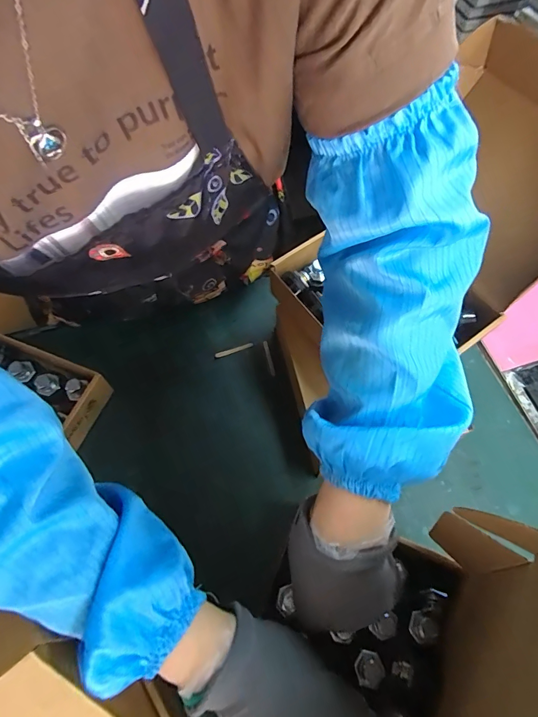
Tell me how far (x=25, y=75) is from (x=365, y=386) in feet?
0.718

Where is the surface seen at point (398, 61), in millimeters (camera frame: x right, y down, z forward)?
(59, -135, 174)

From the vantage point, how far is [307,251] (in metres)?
0.463

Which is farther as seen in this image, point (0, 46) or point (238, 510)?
point (238, 510)

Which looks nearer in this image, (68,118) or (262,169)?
(68,118)

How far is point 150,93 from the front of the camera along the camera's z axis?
18.1 centimetres

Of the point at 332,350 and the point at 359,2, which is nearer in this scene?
the point at 359,2

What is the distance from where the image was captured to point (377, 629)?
14.06 inches

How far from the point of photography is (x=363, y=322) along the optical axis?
9.28 inches

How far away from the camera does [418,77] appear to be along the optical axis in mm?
178

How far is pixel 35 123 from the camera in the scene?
0.156m

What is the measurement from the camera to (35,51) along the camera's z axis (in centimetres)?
14.0

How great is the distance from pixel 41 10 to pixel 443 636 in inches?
19.48

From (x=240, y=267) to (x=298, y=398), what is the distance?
18.3 cm

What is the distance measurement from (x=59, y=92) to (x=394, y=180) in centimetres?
15.5

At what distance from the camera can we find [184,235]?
259mm

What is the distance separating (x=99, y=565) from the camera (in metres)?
0.240

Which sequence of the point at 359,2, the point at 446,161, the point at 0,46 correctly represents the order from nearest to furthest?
the point at 0,46 < the point at 359,2 < the point at 446,161

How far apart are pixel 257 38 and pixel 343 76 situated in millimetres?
43

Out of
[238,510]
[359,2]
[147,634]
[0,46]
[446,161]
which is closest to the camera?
[0,46]

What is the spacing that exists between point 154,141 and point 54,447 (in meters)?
0.197

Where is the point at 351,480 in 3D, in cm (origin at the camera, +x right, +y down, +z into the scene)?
(5.3, 7.8, 24.5)

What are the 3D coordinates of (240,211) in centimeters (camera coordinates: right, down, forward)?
(-2.0, -10.6, 27.6)
